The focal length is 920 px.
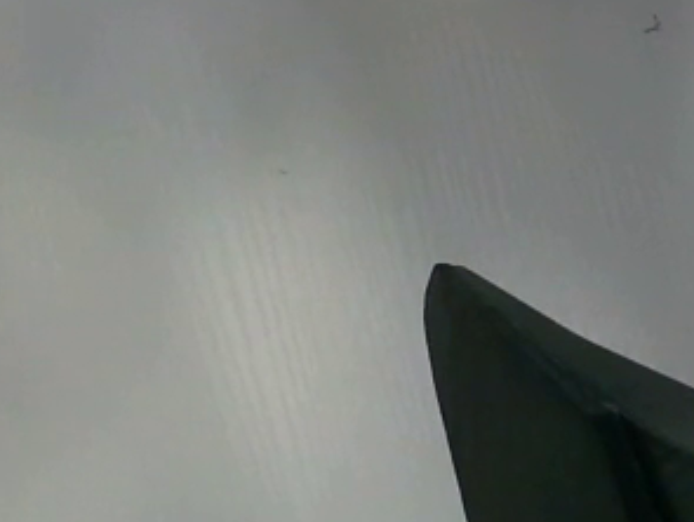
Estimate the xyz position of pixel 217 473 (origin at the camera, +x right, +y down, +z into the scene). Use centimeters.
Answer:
(-4.8, 7.8, 34.4)

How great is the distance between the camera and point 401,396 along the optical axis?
318 mm

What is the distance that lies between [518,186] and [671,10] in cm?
6.5

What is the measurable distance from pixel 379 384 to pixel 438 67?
0.353 feet

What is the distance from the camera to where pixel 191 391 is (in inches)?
13.21

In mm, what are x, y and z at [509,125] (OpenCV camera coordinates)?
(48, -41, 283)

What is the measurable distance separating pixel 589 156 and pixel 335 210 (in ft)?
0.260

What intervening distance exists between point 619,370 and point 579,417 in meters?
0.012

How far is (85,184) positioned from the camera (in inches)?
12.58

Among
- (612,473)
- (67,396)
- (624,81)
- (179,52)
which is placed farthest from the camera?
(67,396)

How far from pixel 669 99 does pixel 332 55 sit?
9.8 cm

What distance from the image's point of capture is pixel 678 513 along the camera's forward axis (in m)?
0.077

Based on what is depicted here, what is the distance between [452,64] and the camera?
11.06 inches

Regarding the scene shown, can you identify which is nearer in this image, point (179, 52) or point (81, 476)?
point (179, 52)

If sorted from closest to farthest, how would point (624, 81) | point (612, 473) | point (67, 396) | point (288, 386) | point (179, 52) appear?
1. point (612, 473)
2. point (624, 81)
3. point (179, 52)
4. point (288, 386)
5. point (67, 396)

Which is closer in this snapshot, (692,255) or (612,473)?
(612,473)

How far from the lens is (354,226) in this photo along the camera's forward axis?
0.303 meters

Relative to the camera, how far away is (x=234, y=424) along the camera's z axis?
33.6 centimetres

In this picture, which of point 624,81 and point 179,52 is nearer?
point 624,81

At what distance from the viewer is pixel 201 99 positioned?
30.1 centimetres

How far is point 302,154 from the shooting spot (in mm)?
299

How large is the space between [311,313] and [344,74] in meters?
0.082

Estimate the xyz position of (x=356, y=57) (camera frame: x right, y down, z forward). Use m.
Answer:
(0.003, -0.063, 0.286)
